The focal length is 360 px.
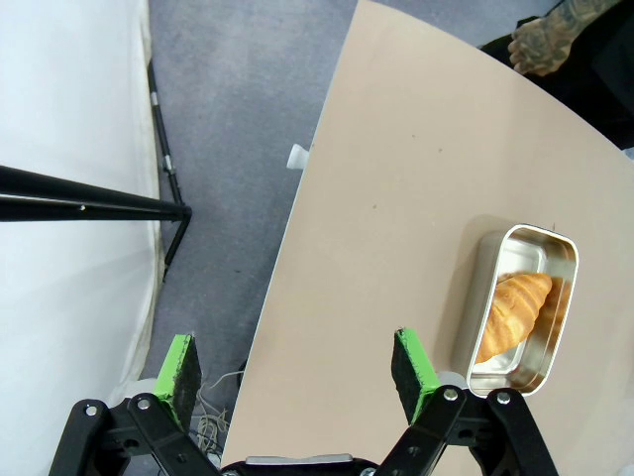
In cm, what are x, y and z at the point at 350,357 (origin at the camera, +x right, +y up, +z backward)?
(3.4, -11.8, -35.8)

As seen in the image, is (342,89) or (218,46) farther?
(218,46)

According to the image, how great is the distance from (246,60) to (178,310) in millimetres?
905

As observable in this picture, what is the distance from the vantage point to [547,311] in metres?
0.36

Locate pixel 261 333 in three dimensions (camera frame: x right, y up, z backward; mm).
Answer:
(-55, -89, -342)

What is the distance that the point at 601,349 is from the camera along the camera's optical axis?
421mm

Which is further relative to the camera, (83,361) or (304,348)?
(83,361)

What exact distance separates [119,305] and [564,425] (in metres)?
1.05

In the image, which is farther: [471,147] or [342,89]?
[471,147]

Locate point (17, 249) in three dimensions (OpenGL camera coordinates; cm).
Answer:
(-50.9, -1.1, -45.8)

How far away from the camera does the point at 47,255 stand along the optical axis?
54.7 centimetres

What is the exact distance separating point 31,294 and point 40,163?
9.97 inches

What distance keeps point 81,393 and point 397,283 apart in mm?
767

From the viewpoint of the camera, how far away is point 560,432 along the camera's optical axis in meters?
0.42

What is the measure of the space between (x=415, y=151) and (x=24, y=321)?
66.9 cm

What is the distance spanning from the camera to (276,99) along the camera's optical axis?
3.791 feet

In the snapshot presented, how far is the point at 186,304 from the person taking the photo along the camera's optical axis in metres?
1.18

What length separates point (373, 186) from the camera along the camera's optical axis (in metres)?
0.35

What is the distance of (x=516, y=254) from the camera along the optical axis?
0.38 meters

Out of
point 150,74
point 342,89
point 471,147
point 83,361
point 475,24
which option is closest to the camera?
point 342,89

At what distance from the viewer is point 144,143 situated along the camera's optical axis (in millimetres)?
1076

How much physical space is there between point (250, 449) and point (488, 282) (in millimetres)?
314

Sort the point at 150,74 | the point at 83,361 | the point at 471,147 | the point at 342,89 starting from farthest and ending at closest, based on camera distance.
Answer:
the point at 150,74 → the point at 83,361 → the point at 471,147 → the point at 342,89
